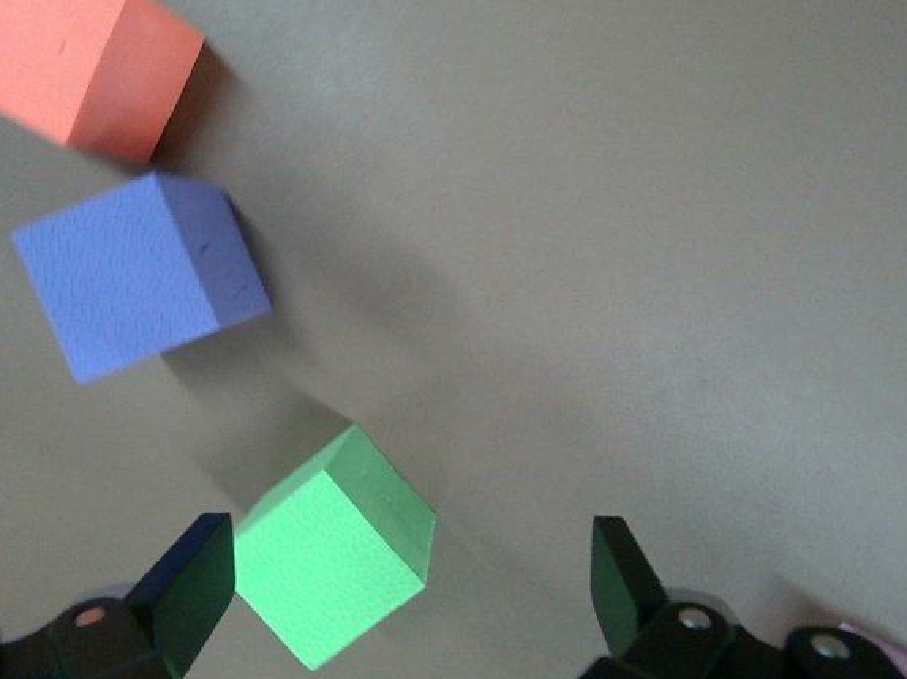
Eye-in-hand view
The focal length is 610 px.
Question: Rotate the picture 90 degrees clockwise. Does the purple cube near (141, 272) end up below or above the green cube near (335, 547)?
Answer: above

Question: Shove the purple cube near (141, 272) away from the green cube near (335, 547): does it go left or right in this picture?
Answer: left

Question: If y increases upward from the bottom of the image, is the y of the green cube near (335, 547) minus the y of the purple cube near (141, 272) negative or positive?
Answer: negative

